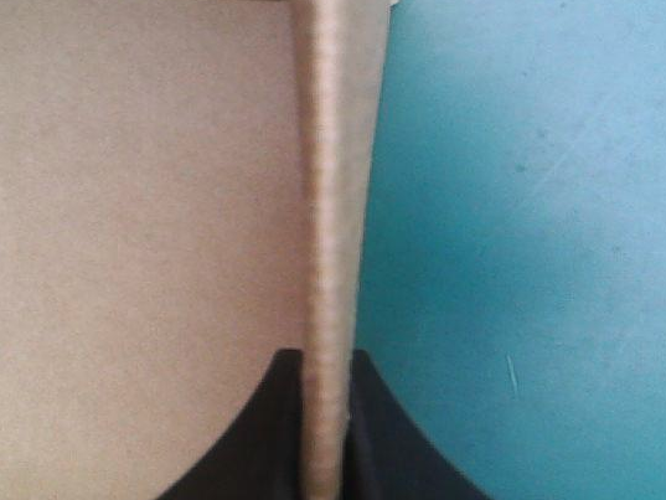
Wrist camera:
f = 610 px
What depth would a depth sensor at the camera report for the spot at (118, 422)?
Options: 0.187 m | 0.097 m | 0.050 m
0.187 m
depth of the spot at (168, 330)
Options: 0.356 m | 0.177 m
0.177 m
Depth estimate for the spot at (146, 376), please.
Options: 0.362 m | 0.256 m | 0.182 m
0.182 m
